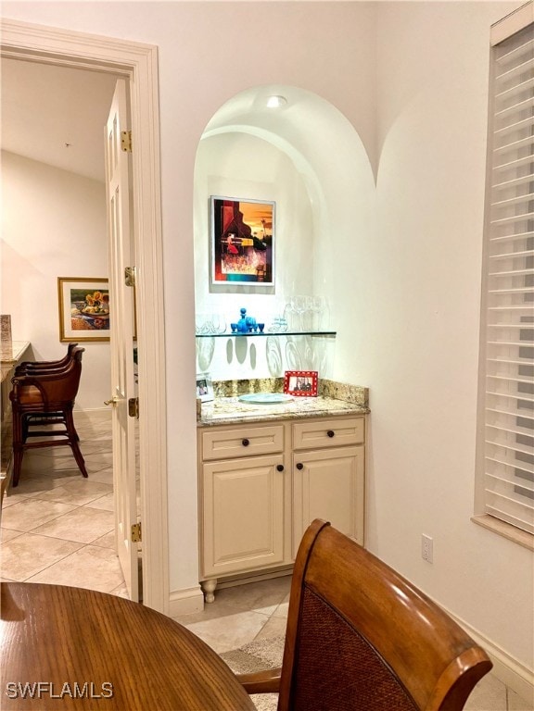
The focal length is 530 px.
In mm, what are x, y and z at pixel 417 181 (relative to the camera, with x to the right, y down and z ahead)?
(671, -774, 2342)

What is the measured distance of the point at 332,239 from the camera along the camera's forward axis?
10.2 ft

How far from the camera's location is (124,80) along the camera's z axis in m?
2.26

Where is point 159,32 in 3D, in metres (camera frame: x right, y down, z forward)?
(-0.45, -1.35, 2.20)

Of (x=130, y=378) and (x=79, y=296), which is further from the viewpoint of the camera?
(x=79, y=296)

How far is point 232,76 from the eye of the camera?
2352 millimetres

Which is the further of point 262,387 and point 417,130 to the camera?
point 262,387

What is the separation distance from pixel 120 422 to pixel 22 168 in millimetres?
5446

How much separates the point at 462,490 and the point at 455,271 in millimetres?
891

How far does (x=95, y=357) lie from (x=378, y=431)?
17.4 feet

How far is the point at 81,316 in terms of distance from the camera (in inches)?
276

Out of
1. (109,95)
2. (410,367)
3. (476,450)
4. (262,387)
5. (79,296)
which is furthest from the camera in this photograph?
(79,296)

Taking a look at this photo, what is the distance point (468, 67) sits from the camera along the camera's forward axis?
2.02m

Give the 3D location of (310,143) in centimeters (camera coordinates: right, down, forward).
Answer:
(25, -122, 302)

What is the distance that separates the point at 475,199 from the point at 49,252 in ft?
19.9

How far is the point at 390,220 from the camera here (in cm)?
254

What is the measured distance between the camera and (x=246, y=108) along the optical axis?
2732 millimetres

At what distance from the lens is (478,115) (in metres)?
1.99

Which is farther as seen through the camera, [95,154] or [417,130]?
[95,154]

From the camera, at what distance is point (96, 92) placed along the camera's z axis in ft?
13.1

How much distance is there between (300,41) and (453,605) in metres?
2.61

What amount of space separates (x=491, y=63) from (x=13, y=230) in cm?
620

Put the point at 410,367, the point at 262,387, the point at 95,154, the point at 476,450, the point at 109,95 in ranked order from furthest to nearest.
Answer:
the point at 95,154 → the point at 109,95 → the point at 262,387 → the point at 410,367 → the point at 476,450
